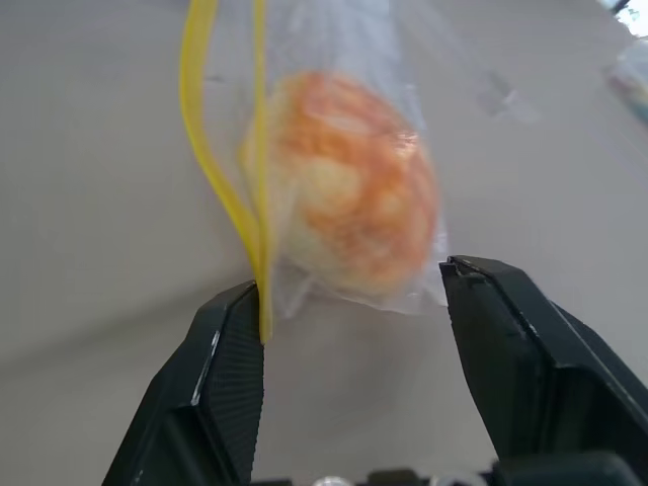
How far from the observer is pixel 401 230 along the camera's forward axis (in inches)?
4.64

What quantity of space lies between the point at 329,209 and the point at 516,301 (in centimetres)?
5.6

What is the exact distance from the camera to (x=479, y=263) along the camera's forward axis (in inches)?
3.44

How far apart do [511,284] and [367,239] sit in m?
0.046

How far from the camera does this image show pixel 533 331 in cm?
6.4

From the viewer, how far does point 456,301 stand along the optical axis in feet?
0.302

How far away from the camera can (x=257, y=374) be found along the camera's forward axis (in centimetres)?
8.8

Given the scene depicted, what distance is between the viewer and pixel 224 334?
7.2cm

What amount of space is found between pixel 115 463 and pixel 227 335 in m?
0.026

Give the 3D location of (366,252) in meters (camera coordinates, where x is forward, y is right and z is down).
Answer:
(0.113, 0.013, 0.003)

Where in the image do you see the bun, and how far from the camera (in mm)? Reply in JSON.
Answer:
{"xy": [344, 181], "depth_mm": 113}

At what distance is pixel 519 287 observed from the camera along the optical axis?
7.2 cm

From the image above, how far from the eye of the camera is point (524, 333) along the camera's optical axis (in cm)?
6.5

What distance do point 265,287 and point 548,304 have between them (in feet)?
0.201

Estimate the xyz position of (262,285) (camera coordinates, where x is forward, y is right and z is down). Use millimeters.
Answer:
(99, -14, 11)
